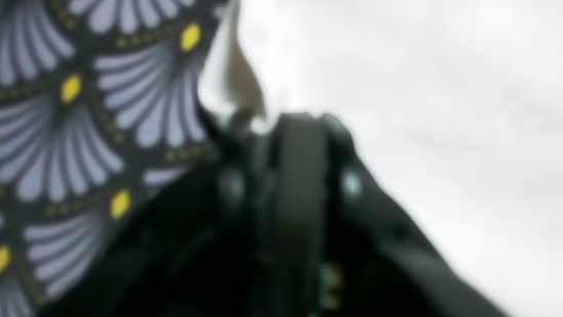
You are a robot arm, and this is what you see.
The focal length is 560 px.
Taking depth into account, the spot at pixel [508, 223] and the spot at pixel [249, 123] are 6.0 centimeters apart.
The distance between the lens and the spot at pixel [528, 157] is 12.0 centimeters.
The distance from the camera to the spot at pixel [508, 223] is 12.0 centimeters.
As the crow flies, the spot at pixel [548, 21] to the spot at pixel [75, 172] is 10.8 centimeters.
